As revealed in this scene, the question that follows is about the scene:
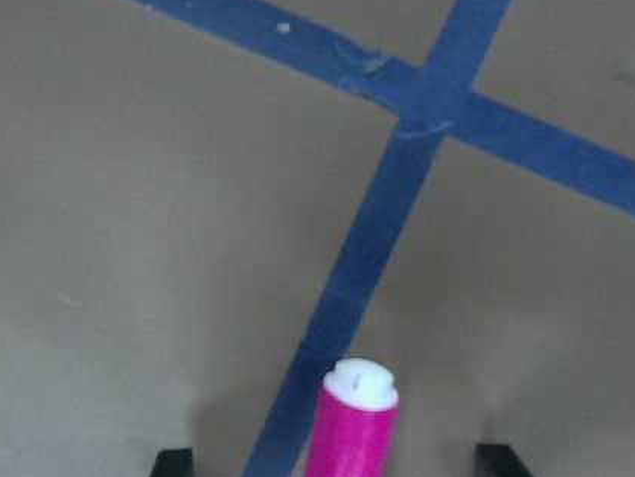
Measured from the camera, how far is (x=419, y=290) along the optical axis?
0.150 m

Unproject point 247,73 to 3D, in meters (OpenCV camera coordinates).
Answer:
(-0.014, -0.034, 0.144)

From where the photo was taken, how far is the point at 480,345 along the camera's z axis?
15.2 centimetres

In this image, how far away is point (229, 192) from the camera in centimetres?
14.7

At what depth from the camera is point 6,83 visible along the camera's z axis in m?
0.144

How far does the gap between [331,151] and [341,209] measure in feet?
0.040

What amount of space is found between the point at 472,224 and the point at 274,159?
0.141 feet

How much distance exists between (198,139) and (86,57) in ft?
0.094

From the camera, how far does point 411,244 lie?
0.488ft

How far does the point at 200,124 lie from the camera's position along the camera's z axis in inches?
5.71

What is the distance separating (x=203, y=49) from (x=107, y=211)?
0.039m

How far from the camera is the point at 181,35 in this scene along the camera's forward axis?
0.468 ft

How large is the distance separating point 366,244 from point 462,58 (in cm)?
4.2

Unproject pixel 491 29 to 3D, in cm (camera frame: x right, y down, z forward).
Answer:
(3.4, -4.1, 14.2)

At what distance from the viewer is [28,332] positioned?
0.500ft

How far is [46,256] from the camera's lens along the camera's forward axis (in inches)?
5.90

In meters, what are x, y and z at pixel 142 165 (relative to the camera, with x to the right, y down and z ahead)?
(-0.037, -0.015, 0.147)

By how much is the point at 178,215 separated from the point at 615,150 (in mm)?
90
